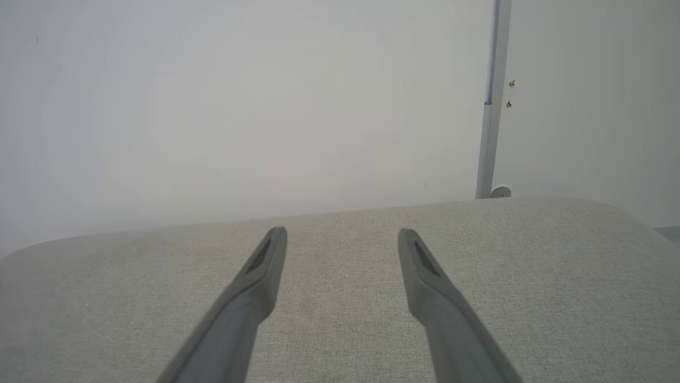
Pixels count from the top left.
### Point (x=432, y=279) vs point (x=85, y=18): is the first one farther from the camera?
No

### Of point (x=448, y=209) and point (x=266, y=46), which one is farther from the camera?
point (x=266, y=46)

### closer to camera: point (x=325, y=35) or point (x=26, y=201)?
point (x=325, y=35)

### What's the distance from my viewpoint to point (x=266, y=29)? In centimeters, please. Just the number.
43.8

